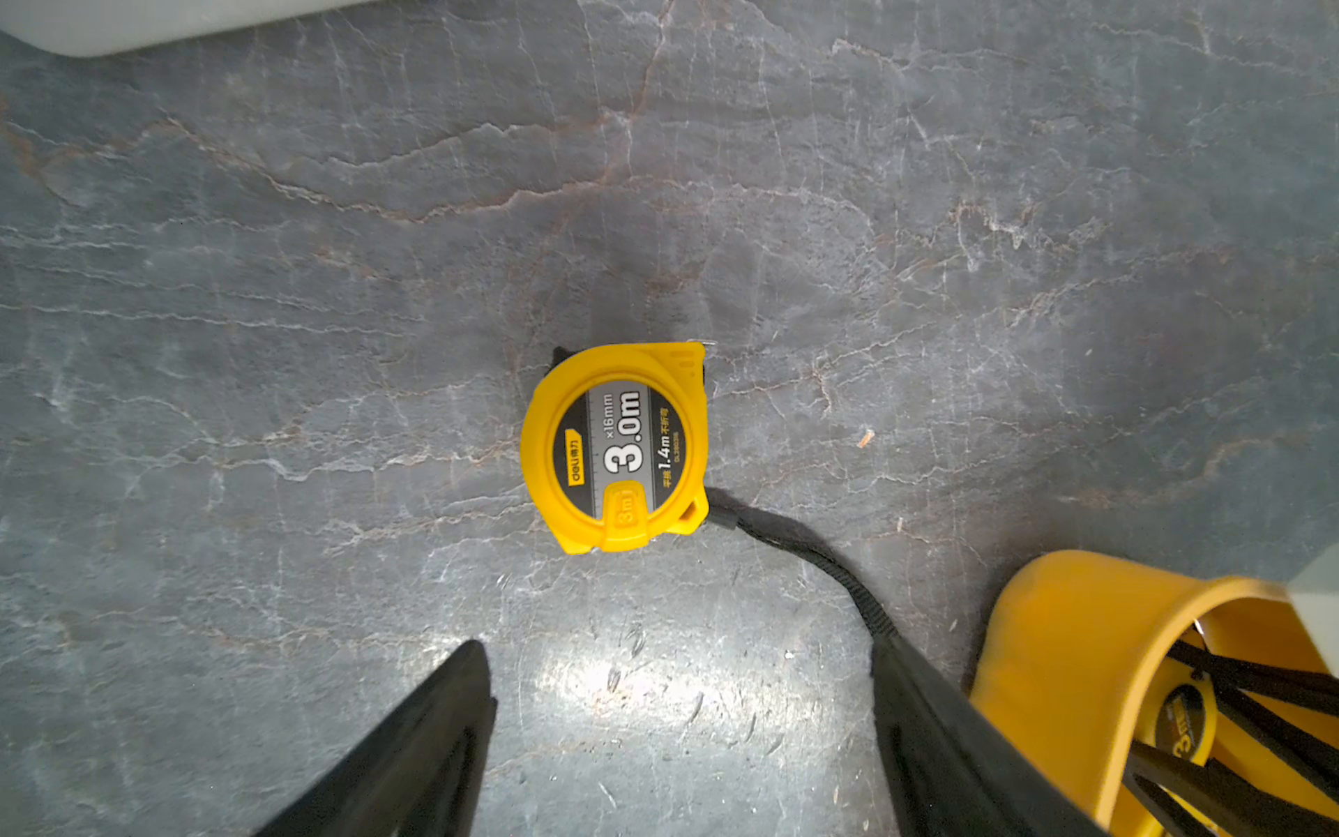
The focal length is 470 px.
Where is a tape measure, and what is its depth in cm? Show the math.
Position in the image: (616, 416)
Edges: (521, 451), (707, 445)
Span in the image = sqrt((707 - 521)^2 + (451 - 445)^2) = 186 px
True span: about 5.6 cm
Depth = focal length * true span / span in the image = 470 * 5.6 / 186 = 14.2 cm
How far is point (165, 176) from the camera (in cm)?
13.8
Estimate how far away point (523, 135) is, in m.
0.158
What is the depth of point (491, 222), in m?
0.157
